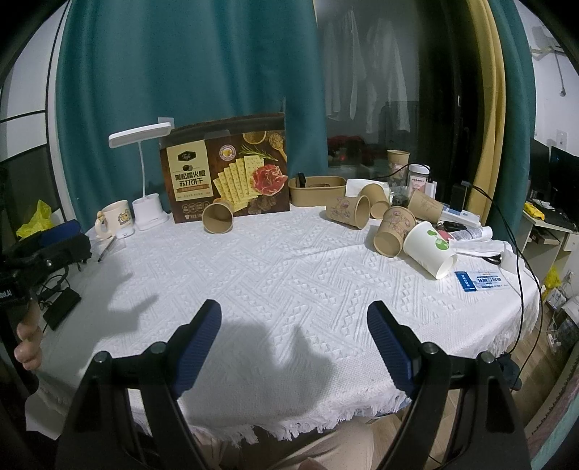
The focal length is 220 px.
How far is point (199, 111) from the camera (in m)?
0.53
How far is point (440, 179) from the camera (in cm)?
98.1
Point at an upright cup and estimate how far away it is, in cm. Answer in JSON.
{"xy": [398, 163], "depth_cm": 60.8}
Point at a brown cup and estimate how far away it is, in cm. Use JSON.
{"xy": [217, 216], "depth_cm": 53.3}
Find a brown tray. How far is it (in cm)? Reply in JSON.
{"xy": [317, 190], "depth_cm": 58.9}
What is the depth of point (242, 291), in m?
0.33
